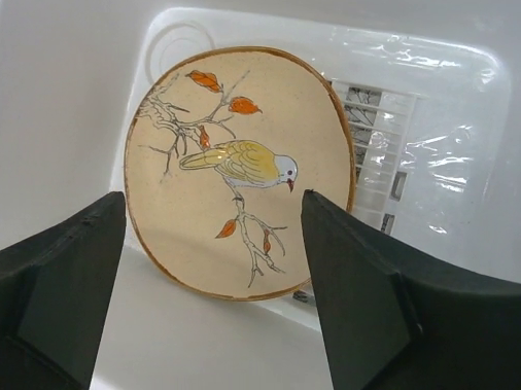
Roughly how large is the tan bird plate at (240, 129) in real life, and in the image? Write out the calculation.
Actual size ~ 19.4 cm
Edges: (239, 47), (239, 299)
Apparent size = 299 - 47 = 252 px
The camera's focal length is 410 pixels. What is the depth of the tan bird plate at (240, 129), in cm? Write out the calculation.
Distance = focal length * actual size / apparent size = 410 * 19.4 / 252 = 31.6 cm
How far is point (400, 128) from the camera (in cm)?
29.5
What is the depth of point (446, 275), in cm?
7.4
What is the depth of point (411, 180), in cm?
29.1
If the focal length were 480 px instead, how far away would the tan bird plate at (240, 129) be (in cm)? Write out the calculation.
Distance = focal length * actual size / apparent size = 480 * 19.4 / 252 = 37.0 cm
